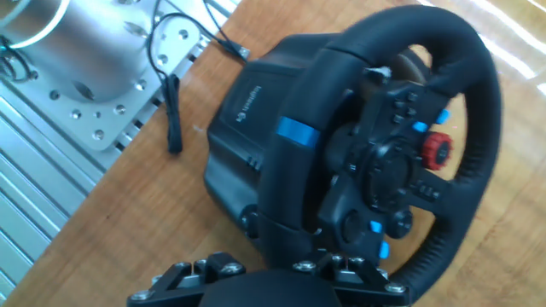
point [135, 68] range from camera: 20 in
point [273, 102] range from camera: 16 in
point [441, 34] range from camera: 11 in
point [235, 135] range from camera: 17 in
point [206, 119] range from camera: 21 in
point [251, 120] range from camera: 16 in
